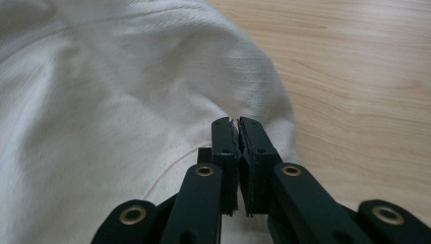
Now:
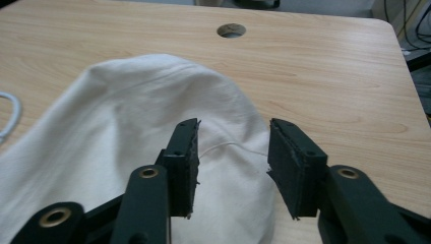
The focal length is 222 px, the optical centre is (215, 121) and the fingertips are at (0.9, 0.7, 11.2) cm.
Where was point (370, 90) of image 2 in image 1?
[428, 47]
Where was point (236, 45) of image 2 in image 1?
out of view
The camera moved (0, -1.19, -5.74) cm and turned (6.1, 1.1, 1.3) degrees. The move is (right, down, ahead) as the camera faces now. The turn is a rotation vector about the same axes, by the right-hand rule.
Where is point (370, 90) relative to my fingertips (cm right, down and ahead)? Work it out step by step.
Match in image 1: (428, 47)
Lens distortion: small
With the camera's turn undone = (428, 47) rotated by (-6.1, -1.1, -1.3) degrees = (412, 69)
Shift in x = 412 − 370 = 42 px
Pixels from centre = 412 − 215 = 197 px
Depth = (focal length × move right − pixels from centre × move ahead) ÷ shift = (222 × 0 − 197 × (-5.74)) ÷ 42 = (0 − (-1130.78)) ÷ 42 = 1130.78 ÷ 42 = 26.9 cm
Right of the camera ≈ 19.1 cm
Down from the camera ≈ -3.8 cm
Offset = (right, down, depth) − fingertips = (19.1, -3.8, 26.9) − (0.9, 0.7, 11.2) = (18.2, -4.5, 15.7) cm
Is that point where the fingertips would close? no
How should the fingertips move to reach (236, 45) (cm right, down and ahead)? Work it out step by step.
Match in image 1: out of view, so can't triangulate
Depth ≈ 34.5 cm
Right of the camera ≈ 3.3 cm
Down from the camera ≈ -12.0 cm
Offset = (right, down, depth) − fingertips = (3.3, -12.0, 34.5) − (0.9, 0.7, 11.2) = (2.4, -12.7, 23.3) cm
Is that point where the fingertips would close? no
